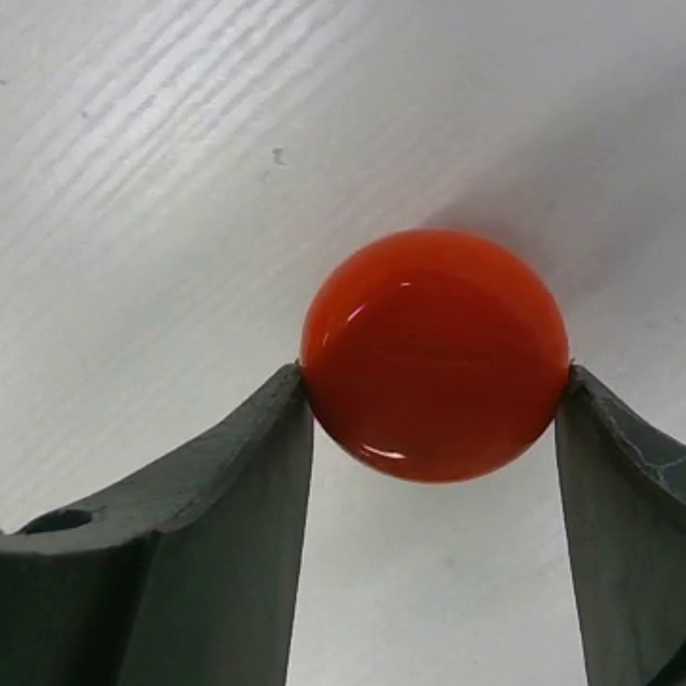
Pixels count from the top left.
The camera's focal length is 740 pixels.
- Before I pick it up, is the red case at [434, 335] wider than 3 cm? Return JSON.
- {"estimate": true}
- Depth of the red case at [434, 335] from the viewer? Measure in centimetres. Return JSON.
- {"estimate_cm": 12.5}
